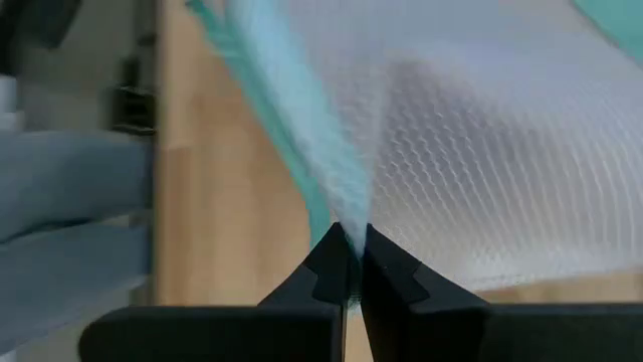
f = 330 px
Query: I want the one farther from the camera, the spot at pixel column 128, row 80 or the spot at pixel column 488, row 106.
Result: The spot at pixel column 128, row 80, it's more distant.
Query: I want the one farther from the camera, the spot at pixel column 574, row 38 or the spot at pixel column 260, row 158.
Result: The spot at pixel column 260, row 158, it's more distant.
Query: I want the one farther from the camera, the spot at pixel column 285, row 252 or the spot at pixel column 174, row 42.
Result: The spot at pixel column 174, row 42, it's more distant.
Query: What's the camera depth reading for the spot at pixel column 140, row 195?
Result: That's 15.2 in.
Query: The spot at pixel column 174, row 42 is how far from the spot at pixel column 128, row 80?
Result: 2.8 in or so.
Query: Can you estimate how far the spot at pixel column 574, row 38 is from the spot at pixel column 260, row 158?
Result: Estimated: 9.5 in.
